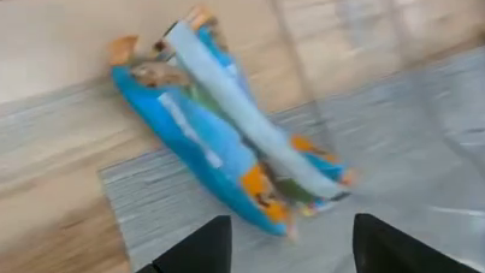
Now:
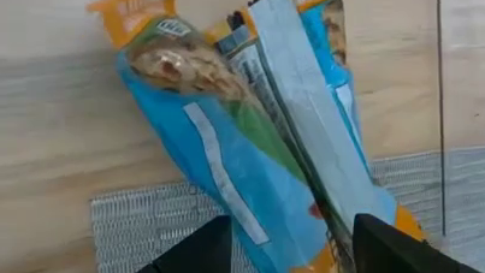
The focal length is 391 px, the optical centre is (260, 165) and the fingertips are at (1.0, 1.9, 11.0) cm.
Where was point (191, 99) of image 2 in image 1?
[163, 89]
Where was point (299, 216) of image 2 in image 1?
[237, 149]
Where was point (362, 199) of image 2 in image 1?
[272, 137]
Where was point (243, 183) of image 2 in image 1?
[202, 133]
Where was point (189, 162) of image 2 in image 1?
[164, 130]
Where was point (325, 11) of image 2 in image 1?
[208, 27]
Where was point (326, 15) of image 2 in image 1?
[209, 29]
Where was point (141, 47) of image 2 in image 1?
[133, 63]
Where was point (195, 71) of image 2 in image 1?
[163, 72]
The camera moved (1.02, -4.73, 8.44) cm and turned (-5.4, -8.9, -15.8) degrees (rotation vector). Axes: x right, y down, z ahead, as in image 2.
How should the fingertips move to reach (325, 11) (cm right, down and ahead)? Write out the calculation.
In image 1: (208, 27)
Lens distortion: small
With the camera's turn undone = (208, 27) rotated by (5.4, 8.9, 15.8) degrees = (314, -16)
Disparity in y = -16 - 11 = -27 px
Pixels from centre = -16 - 165 = -181 px
Depth = (focal length * move down - pixels from centre * move ahead) / disparity = (391 * (-4.73) - (-181) * 8.44) / (-27) = (-1849.43 - (-1527.64)) / (-27) = -321.79 / (-27) = 11.9 cm
Right of the camera = (x - centre x) * depth / focal length = (325 - 260) * 11.9 / 391 = 2.0 cm
Down from the camera = (y - centre y) * depth / focal length = (11 - 165) * 11.9 / 391 = -4.7 cm
From the fingertips = (right, down, depth) - fingertips = (2.0, -4.7, 11.9) - (1.0, 1.9, 11.0) = (1.0, -6.6, 0.9) cm
Is that point where the fingertips would close? no
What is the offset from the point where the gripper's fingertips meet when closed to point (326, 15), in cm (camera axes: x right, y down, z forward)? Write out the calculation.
In image 1: (209, 29)
Lens distortion: small
With the camera's turn undone = (209, 29) rotated by (5.4, 8.9, 15.8) degrees = (314, -14)
Disparity in y = -14 - 15 = -29 px
Pixels from centre = -14 - 165 = -179 px
Depth = (focal length * move down - pixels from centre * move ahead) / disparity = (391 * (-4.73) - (-179) * 8.44) / (-29) = (-1849.43 - (-1510.76)) / (-29) = -338.67 / (-29) = 11.7 cm
Right of the camera = (x - centre x) * depth / focal length = (326 - 260) * 11.7 / 391 = 2.0 cm
Down from the camera = (y - centre y) * depth / focal length = (15 - 165) * 11.7 / 391 = -4.5 cm
From the fingertips = (right, down, depth) - fingertips = (2.0, -4.5, 11.7) - (1.0, 1.9, 11.0) = (1.0, -6.4, 0.7) cm
Is that point where the fingertips would close? no
